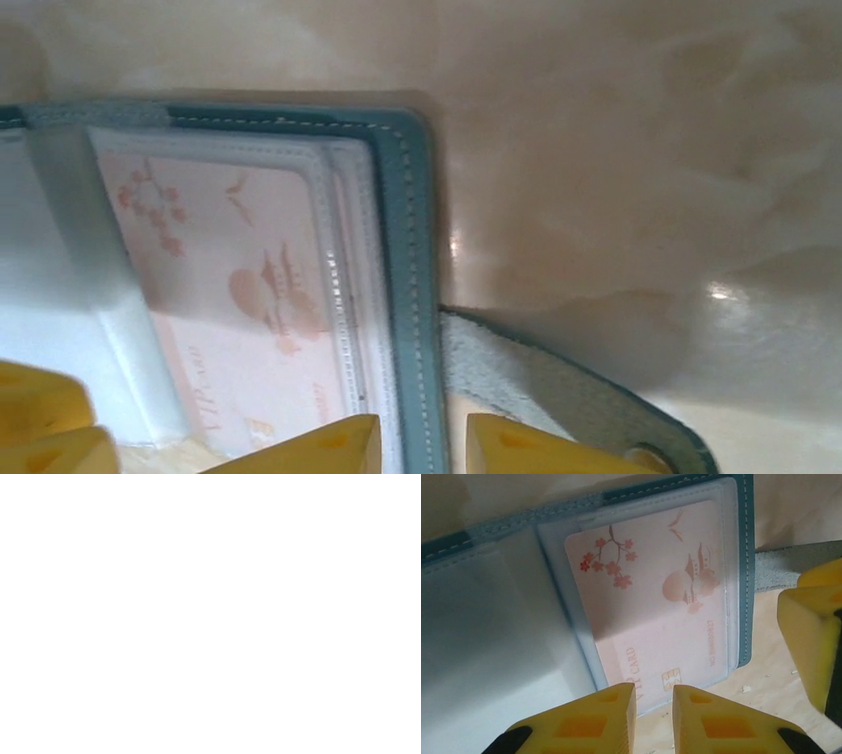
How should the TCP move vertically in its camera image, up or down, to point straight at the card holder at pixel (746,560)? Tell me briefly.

Up from the camera's view.

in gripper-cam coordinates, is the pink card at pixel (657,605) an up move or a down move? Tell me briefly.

That's a move up.

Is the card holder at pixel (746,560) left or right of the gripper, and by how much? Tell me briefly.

Estimate: 1.6 inches right.

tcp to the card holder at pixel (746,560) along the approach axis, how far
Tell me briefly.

About 2.0 inches, forward only.

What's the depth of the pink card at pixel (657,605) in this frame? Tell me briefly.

The pink card at pixel (657,605) sits about 4.5 inches away.

